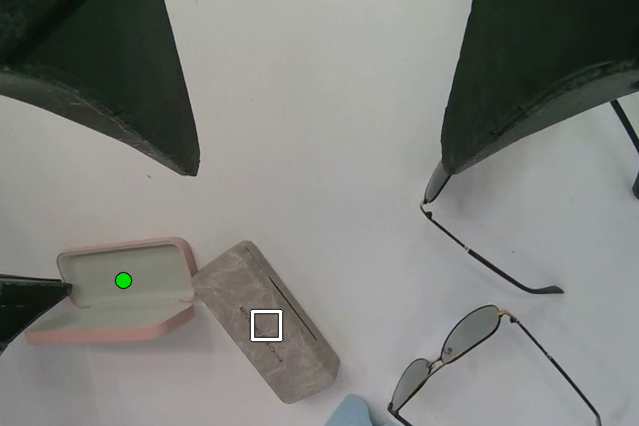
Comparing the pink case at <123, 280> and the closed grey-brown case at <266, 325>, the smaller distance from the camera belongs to the closed grey-brown case.
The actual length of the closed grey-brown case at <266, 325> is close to 160 millimetres.
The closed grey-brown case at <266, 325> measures 72 millimetres across.
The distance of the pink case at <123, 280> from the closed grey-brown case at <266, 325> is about 181 millimetres.
